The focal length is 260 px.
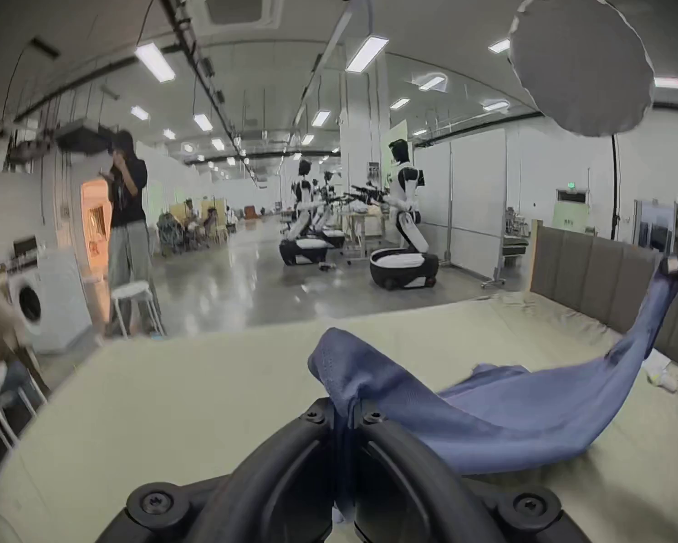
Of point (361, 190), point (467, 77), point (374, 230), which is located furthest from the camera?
point (467, 77)

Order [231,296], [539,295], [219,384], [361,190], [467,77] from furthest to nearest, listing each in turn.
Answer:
[467,77], [231,296], [361,190], [539,295], [219,384]

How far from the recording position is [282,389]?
1.761 feet

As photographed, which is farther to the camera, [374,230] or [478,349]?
[374,230]

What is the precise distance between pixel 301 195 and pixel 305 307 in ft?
6.50

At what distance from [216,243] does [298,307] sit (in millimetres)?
5397

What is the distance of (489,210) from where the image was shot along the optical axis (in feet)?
8.67

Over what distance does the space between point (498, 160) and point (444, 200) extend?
3.882ft

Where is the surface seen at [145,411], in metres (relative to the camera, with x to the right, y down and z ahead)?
(-0.444, 0.306, 0.418)

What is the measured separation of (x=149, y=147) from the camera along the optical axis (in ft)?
17.21

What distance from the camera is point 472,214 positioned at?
294.4cm

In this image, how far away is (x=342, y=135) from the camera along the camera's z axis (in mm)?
5826

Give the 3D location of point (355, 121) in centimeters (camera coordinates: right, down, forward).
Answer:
(38.0, -369.2, 572.2)

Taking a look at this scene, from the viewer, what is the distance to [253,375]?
0.59 m

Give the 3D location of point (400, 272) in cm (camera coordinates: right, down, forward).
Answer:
(61.4, 1.0, 255.5)

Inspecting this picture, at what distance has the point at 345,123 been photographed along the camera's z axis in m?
5.73

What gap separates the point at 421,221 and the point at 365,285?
6.555 ft

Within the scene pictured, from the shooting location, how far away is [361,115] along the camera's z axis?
5671 mm

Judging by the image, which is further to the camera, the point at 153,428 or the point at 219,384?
the point at 219,384

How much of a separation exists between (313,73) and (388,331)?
7.18 m

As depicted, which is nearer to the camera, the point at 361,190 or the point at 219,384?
the point at 219,384

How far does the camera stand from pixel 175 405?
456 mm

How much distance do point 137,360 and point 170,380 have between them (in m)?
0.20
